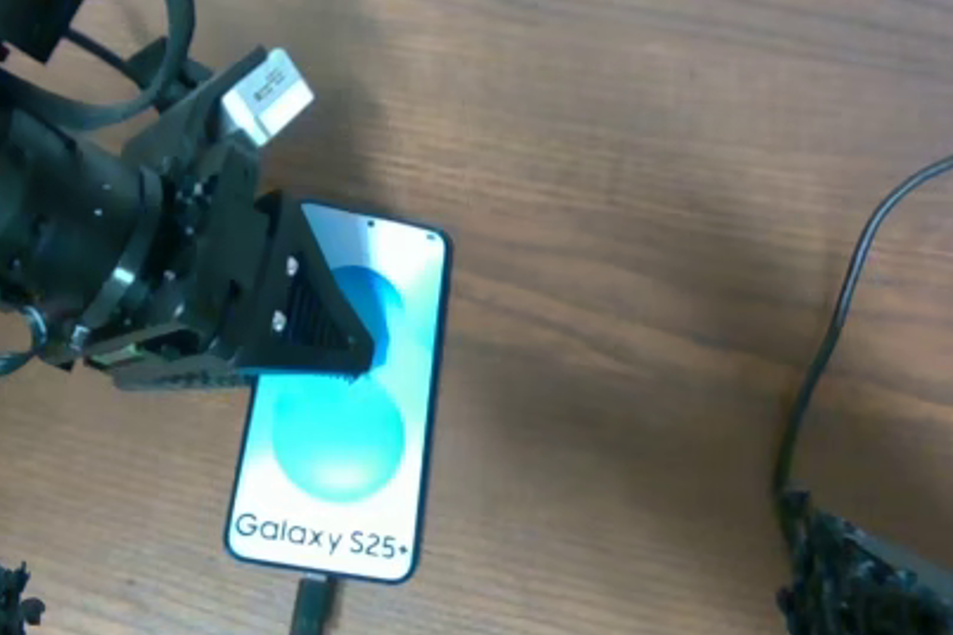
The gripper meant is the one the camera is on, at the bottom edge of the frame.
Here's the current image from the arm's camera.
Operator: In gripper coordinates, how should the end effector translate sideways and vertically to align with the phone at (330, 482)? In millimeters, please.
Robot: 21 mm left, 112 mm down.
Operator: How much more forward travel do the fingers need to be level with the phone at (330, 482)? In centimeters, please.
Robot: About 18.5 cm.
